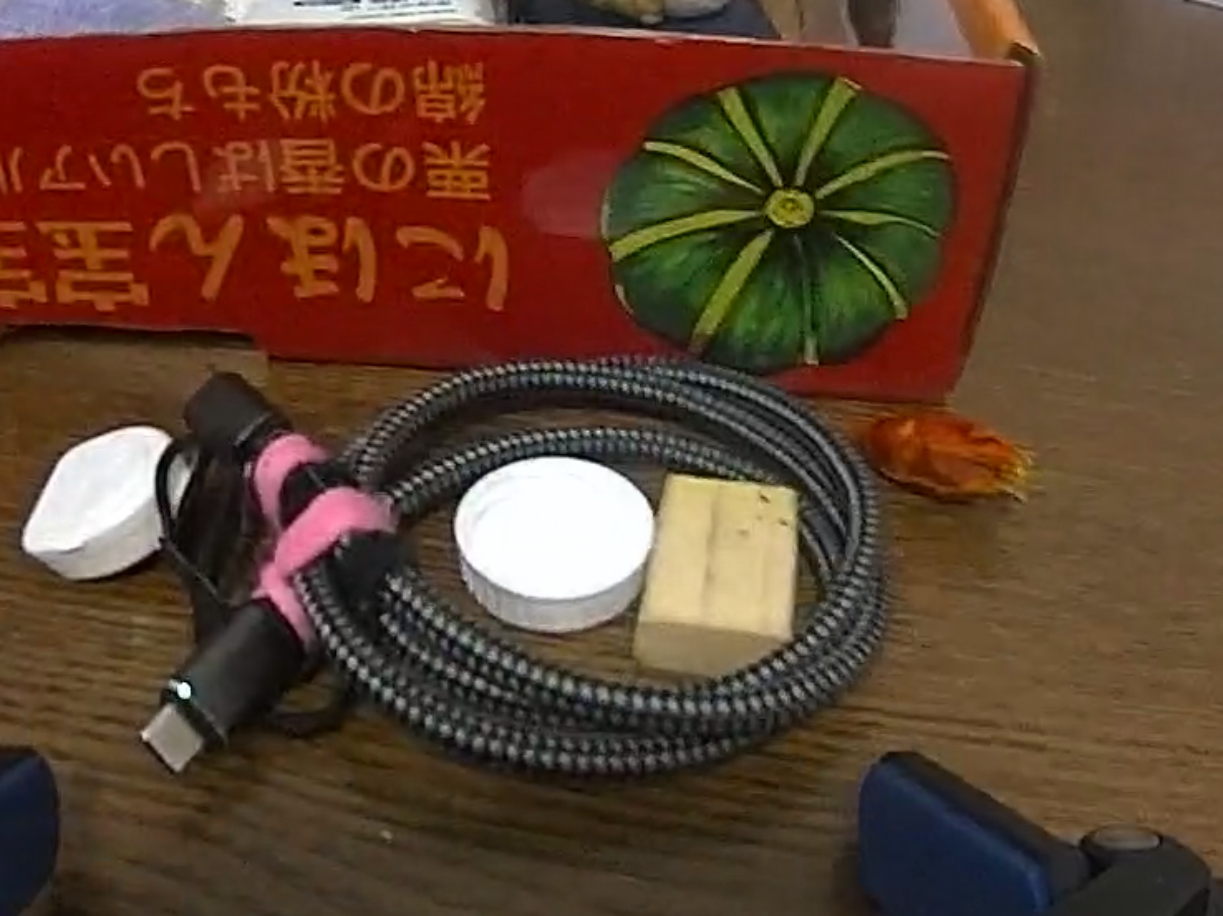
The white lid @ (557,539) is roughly 2.9 cm across.
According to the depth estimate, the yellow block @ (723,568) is 17.8 cm from the camera.
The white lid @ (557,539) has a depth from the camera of 18.6 cm.
